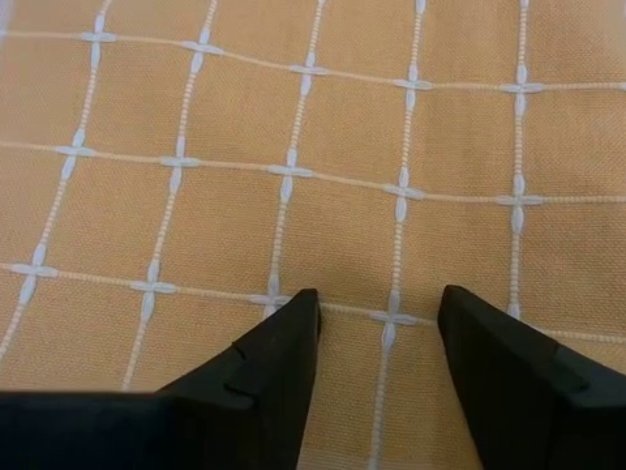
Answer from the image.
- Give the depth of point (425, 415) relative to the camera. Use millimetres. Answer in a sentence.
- From the viewpoint of this photo, point (425, 415) is 100 millimeters away.
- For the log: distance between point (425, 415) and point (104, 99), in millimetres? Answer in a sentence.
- The distance from point (425, 415) to point (104, 99) is 129 millimeters.
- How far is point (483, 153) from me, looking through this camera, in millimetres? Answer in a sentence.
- From the lens, point (483, 153) is about 116 millimeters away.
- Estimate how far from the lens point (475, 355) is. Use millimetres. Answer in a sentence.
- Seen from the camera, point (475, 355) lies at a depth of 85 millimeters.
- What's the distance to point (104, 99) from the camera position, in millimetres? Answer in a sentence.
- Looking through the camera, point (104, 99) is about 134 millimeters away.
